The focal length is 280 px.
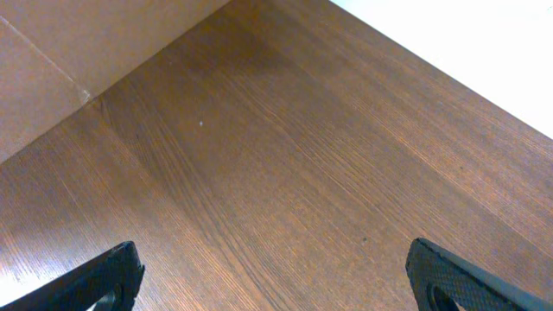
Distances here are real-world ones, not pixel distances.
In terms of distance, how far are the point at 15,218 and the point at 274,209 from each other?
0.349m

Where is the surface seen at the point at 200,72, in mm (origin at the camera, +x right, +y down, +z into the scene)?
(-126, -138, 459)

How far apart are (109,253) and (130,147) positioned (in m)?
0.370

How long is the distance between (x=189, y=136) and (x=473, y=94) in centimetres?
43.0

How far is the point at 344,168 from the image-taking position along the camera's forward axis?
0.383 metres

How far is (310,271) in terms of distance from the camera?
1.093 ft

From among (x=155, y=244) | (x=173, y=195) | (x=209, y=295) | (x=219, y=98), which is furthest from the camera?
(x=219, y=98)

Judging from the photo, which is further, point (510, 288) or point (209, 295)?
point (209, 295)

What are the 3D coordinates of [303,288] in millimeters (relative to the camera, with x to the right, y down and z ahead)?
(30, 154, 326)

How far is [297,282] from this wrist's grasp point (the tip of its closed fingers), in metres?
0.262

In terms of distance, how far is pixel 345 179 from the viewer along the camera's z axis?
377 mm

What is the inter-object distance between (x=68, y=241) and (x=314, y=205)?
321mm

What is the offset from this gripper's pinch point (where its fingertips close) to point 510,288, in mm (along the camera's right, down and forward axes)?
(53, -4, -33)

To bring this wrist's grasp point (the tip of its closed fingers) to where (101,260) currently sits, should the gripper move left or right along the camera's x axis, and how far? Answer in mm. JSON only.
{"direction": "left", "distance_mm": 48}

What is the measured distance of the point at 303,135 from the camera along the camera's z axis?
405 millimetres

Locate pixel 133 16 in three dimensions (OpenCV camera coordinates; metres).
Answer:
(-0.213, -0.206, 0.410)

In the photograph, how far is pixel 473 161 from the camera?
38.0 cm

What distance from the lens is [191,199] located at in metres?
0.374

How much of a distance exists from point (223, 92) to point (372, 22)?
0.281 meters

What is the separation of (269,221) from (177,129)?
0.195 metres

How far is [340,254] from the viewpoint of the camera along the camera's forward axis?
0.339 metres

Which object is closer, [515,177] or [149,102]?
[515,177]

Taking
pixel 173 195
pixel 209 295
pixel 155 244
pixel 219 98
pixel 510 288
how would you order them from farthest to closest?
1. pixel 219 98
2. pixel 173 195
3. pixel 155 244
4. pixel 209 295
5. pixel 510 288

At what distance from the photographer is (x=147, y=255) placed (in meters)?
0.348

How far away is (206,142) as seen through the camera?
0.408 meters

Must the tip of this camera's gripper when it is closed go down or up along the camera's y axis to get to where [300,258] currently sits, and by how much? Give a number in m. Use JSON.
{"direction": "down", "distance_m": 0.091}
